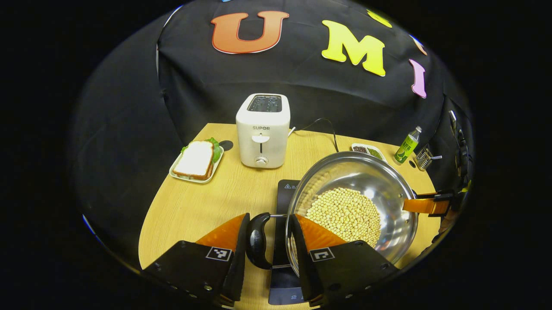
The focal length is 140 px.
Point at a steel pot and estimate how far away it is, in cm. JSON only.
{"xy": [379, 181], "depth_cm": 21.6}
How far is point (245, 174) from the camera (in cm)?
32.7
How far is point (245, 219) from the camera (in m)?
0.128
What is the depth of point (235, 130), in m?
0.495
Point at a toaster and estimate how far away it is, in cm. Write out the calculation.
Location: (263, 129)
Edge pixels: (236, 131), (289, 131)
Span in pixels = 289 - 236 = 53 px
Real span ≈ 10.7 cm
Distance from the camera = focal length * real span / span in pixels = 140 * 10.7 / 53 = 28.3 cm
